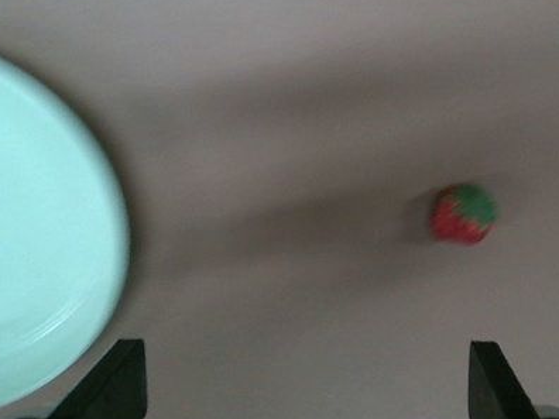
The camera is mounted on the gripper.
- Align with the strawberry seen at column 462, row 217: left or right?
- right
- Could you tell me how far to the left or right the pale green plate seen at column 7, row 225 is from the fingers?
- left 16.3 centimetres
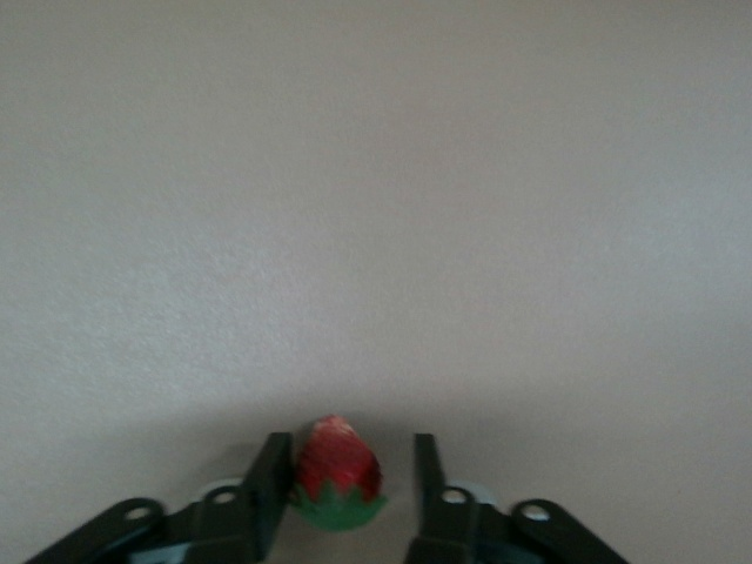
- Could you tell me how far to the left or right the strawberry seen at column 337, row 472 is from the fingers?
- left 0.3 centimetres
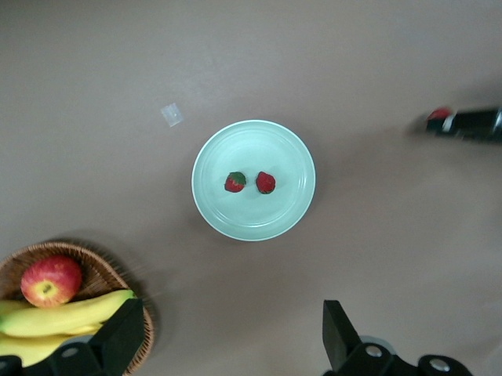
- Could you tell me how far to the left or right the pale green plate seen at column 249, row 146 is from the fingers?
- right 0.4 centimetres
